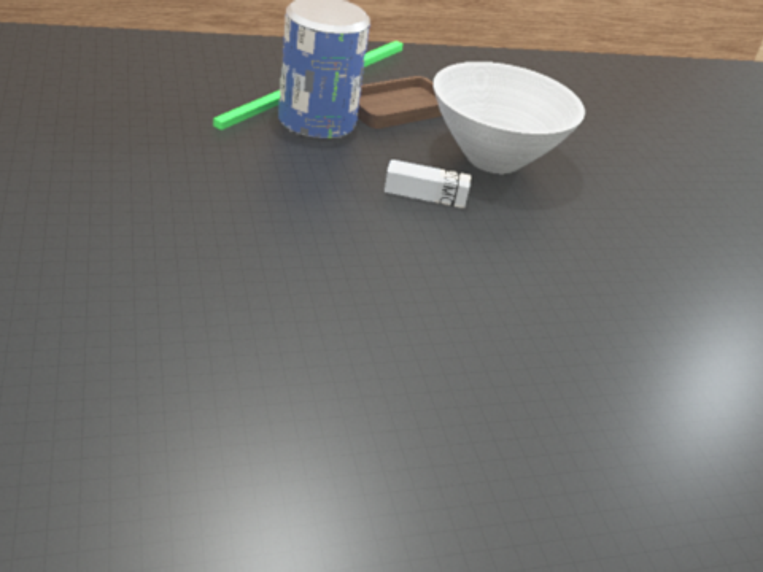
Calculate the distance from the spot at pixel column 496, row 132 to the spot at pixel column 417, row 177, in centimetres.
7.7

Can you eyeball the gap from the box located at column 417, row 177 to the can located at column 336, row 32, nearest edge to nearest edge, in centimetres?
7.7

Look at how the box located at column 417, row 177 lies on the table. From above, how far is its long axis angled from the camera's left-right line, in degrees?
8

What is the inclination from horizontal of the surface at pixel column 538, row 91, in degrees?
64

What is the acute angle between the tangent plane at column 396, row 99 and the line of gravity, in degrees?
89

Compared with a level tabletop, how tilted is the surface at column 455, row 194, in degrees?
90

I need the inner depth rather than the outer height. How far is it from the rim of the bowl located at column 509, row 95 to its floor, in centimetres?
6.3

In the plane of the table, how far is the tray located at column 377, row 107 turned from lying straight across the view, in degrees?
35

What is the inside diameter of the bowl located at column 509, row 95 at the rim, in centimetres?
13.1

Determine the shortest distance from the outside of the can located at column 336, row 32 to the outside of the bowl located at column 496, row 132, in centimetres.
6.6

